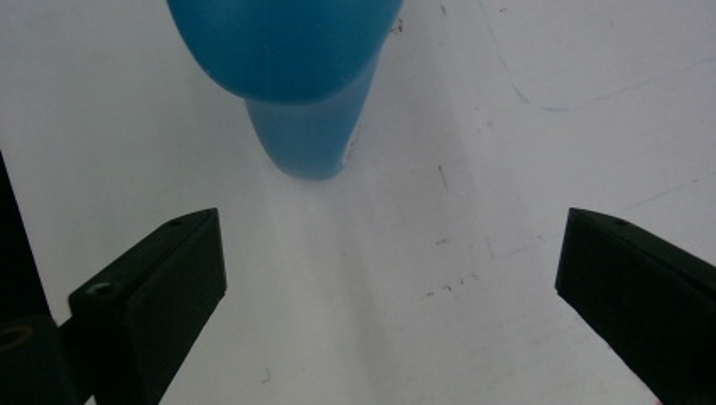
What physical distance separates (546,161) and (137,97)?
25.1 centimetres

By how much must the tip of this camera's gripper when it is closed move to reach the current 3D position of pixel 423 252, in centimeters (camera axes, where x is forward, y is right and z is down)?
(10.7, 3.0, 2.4)

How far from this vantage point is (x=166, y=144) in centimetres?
21.4

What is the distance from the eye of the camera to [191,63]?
218 mm

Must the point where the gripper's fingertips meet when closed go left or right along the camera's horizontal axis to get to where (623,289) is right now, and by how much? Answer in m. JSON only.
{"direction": "right", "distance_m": 0.047}

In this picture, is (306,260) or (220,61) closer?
(220,61)

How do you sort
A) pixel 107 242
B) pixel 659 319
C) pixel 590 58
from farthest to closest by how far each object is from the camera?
pixel 590 58, pixel 107 242, pixel 659 319

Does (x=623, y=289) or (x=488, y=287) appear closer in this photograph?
(x=623, y=289)

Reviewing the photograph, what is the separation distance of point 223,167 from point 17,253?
0.403 ft

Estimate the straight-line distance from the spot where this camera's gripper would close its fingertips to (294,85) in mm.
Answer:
52

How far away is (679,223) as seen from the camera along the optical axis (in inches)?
9.17

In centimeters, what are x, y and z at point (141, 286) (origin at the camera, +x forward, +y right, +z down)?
(6.3, -3.7, 1.5)

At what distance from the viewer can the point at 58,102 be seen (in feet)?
0.693

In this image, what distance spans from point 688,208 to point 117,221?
351 millimetres

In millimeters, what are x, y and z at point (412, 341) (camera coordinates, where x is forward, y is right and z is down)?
(216, 33, 82)

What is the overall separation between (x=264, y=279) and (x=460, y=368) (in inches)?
4.99

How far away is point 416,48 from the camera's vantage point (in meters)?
0.229

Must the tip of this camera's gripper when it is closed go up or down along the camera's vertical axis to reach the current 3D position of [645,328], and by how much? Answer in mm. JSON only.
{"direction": "down", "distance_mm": 18}

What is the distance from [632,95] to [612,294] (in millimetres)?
219

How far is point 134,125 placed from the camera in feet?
0.700

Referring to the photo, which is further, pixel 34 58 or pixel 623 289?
pixel 34 58

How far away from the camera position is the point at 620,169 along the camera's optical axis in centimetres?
23.3

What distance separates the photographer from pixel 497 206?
8.86 inches

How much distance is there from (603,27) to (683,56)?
0.057m

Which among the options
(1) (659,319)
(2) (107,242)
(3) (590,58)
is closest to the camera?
(1) (659,319)

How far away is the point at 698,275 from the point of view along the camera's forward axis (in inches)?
2.55

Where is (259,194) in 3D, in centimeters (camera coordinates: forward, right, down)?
(21.6, -5.8, -0.4)
